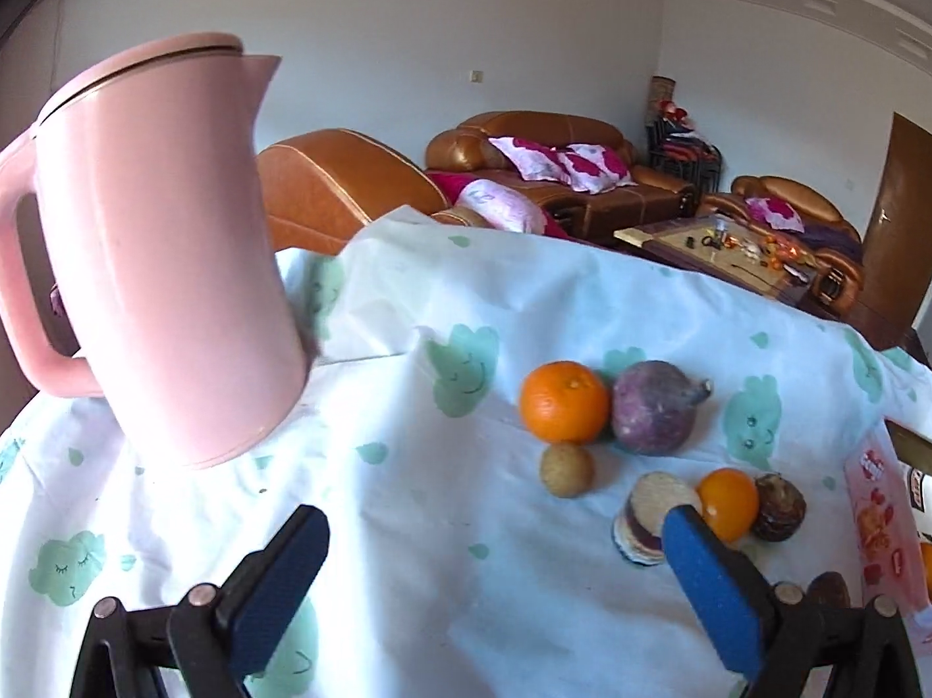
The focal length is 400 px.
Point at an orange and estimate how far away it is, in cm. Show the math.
Pixel: (562, 405)
Edge pixels: (519, 400), (609, 404)
Size in pixels = √((609 − 519)² + (404 − 400)²) = 90 px
Actual size ≈ 4.6 cm
Depth = focal length × actual size ÷ size in pixels = 400 × 4.6 ÷ 90 = 20.4 cm
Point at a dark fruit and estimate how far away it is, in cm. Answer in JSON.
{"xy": [782, 506], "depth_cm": 16.1}
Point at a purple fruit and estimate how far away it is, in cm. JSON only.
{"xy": [654, 397], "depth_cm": 18.8}
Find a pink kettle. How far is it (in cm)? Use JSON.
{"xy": [207, 379], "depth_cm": 16.7}
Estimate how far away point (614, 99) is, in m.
2.971
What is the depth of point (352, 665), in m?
0.112
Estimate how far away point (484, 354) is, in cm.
23.4
